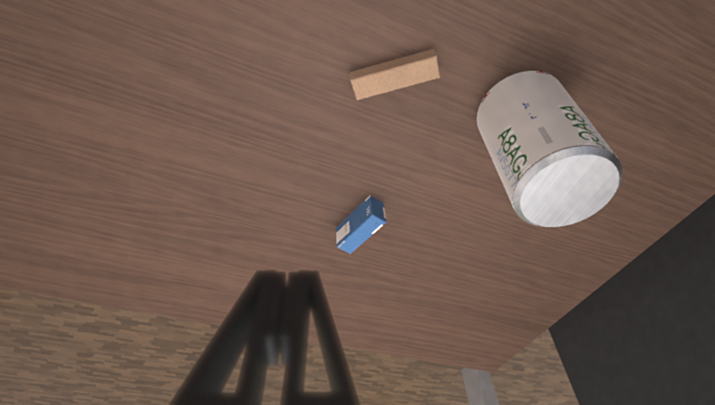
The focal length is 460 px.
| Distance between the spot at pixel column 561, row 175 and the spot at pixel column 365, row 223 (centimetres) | 19 |
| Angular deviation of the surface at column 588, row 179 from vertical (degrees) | 90 |
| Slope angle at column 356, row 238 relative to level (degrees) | 1 |
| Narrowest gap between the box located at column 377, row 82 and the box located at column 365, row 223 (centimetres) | 11 |
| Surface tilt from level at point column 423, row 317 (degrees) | 0 |
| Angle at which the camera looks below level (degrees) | 47 |
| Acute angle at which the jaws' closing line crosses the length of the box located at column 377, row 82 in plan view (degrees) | 16 |
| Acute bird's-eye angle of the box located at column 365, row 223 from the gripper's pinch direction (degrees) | 53 |
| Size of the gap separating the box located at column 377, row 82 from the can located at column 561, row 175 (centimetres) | 5 |
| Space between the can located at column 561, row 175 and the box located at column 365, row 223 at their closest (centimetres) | 12 |
